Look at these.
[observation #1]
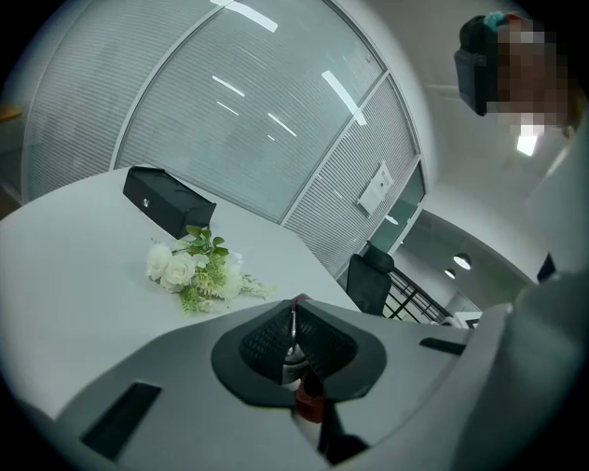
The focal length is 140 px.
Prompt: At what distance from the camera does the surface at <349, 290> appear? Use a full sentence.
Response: The camera sees the surface at <349, 290> at a depth of 84.3 centimetres.

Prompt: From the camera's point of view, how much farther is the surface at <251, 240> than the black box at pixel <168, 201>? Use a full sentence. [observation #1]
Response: The surface at <251, 240> sits deeper in the scene than the black box at pixel <168, 201>, by 26.5 centimetres.

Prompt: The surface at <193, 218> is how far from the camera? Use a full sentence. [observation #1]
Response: From the look of it, the surface at <193, 218> is 30.0 centimetres from the camera.

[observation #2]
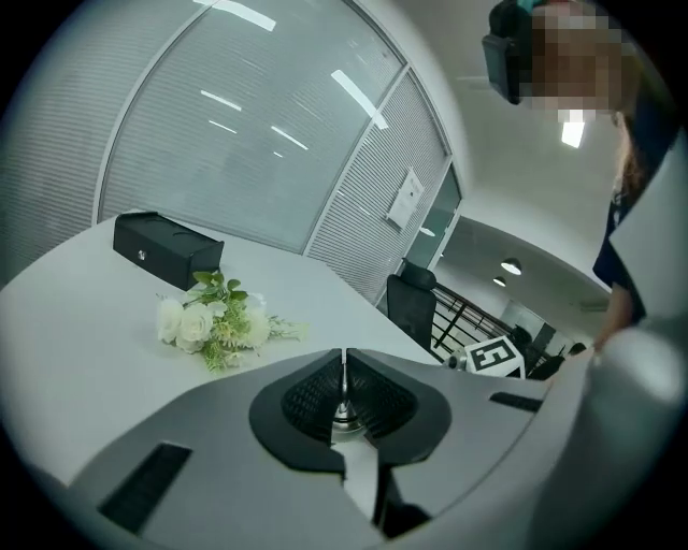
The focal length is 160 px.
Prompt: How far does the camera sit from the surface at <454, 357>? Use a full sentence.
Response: The range from the camera to the surface at <454, 357> is 18.3 centimetres.

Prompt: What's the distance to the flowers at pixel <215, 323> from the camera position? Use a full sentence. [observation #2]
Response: The estimated depth of the flowers at pixel <215, 323> from the camera is 15.9 centimetres.

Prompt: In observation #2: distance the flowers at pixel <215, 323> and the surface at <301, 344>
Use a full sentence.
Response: The surface at <301, 344> lies at a distance from the flowers at pixel <215, 323> of about 17.3 centimetres.

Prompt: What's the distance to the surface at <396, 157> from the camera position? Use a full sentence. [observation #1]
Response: Measured from the camera, the surface at <396, 157> is 117.3 centimetres away.

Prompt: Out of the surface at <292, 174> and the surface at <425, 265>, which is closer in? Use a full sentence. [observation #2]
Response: Checking the surface at <292, 174> against the surface at <425, 265>, the one with less depth is the surface at <292, 174>.

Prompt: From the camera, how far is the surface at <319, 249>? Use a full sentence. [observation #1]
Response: The surface at <319, 249> has a depth from the camera of 131.0 centimetres.

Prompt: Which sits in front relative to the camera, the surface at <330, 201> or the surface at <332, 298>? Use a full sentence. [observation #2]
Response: For the surface at <330, 201> versus the surface at <332, 298>, closer to the camera is the surface at <332, 298>.

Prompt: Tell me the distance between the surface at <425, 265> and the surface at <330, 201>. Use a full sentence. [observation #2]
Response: Measured point to point, the surface at <425, 265> and the surface at <330, 201> are 190.1 centimetres apart.

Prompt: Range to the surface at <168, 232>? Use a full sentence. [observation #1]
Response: The z-distance from the camera to the surface at <168, 232> is 26.5 centimetres.

